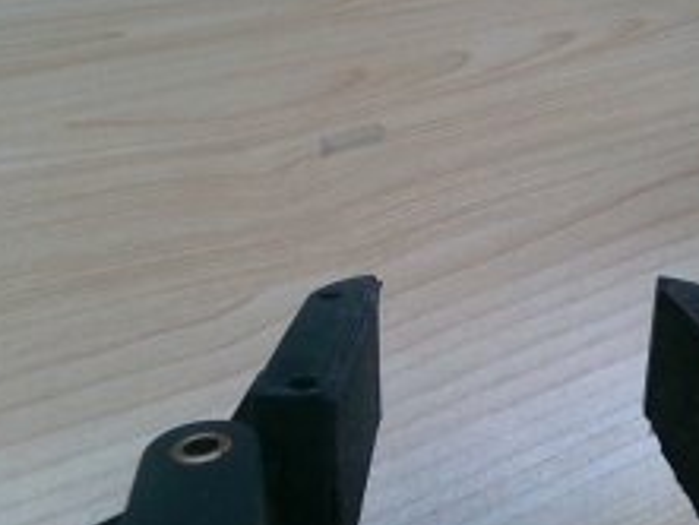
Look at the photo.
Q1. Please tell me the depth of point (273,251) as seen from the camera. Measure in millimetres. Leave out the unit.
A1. 191

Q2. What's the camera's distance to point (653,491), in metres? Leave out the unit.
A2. 0.133

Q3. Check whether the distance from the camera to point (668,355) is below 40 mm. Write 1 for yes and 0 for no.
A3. 0

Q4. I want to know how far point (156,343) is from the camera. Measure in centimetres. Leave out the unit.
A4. 16.9

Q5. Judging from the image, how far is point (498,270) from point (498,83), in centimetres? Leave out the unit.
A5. 9.6

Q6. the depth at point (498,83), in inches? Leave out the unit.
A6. 9.8

